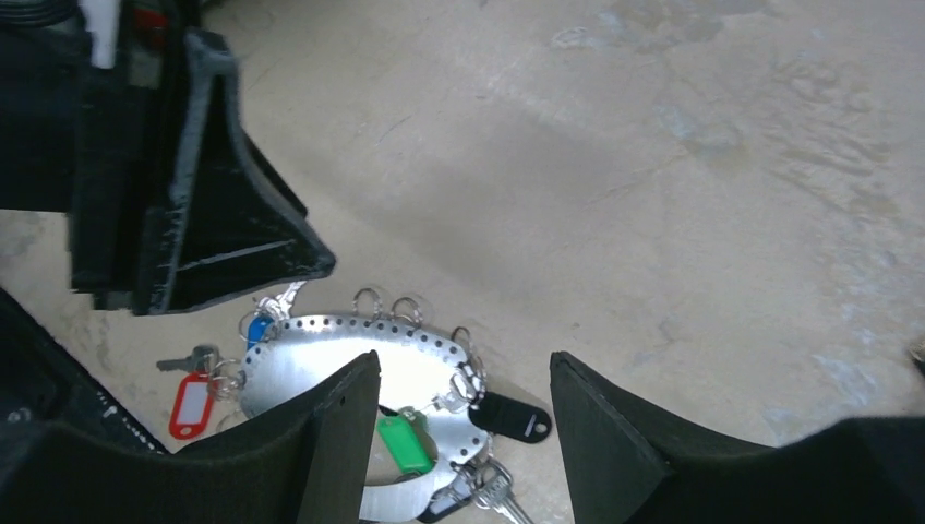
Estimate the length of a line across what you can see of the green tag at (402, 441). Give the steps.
Physical span ≈ 3.8 cm
Edge pixels: (388, 417), (420, 472)
Span in pixels = sqrt((420 - 388)^2 + (472 - 417)^2) = 64 px
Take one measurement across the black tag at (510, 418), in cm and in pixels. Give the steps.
Physical span ≈ 2.1 cm
Edge pixels: (505, 435), (516, 400)
Span in pixels = sqrt((516 - 505)^2 + (435 - 400)^2) = 37 px
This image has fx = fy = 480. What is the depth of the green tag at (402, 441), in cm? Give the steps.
Distance from the camera = focal length * physical span / span in pixels = 480 * 3.8 / 64 = 28.5 cm
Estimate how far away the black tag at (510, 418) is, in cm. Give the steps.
Distance from the camera = focal length * physical span / span in pixels = 480 * 2.1 / 37 = 27.2 cm
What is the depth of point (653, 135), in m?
0.27
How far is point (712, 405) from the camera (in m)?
0.25
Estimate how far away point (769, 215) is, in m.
0.25
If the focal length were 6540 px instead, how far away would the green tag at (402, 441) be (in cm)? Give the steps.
Distance from the camera = focal length * physical span / span in pixels = 6540 * 3.8 / 64 = 388.3 cm
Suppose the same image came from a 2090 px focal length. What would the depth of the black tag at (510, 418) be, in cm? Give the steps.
Distance from the camera = focal length * physical span / span in pixels = 2090 * 2.1 / 37 = 118.6 cm
